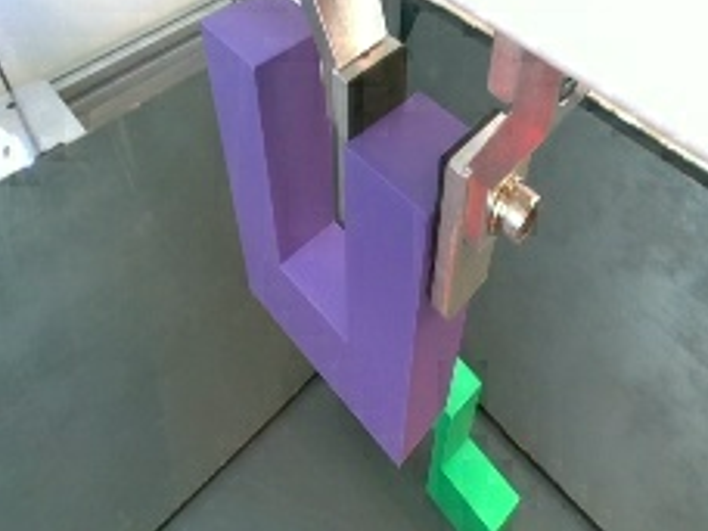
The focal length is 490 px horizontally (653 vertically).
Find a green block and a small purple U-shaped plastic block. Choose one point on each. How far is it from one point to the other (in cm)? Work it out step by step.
Green block: at (470, 492), depth ≈ 34.5 cm
Small purple U-shaped plastic block: at (352, 299), depth ≈ 17.4 cm
Gap in the image plane ≈ 11.8 cm
Depth gap = 34.5 − 17.4 = 17.1 cm
Distance = √(gap in the image plane² + depth gap²) = √(11.8² + 17.1²) = 20.8 cm
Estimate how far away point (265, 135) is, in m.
0.174
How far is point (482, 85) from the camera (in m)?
0.368
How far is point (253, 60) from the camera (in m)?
0.159
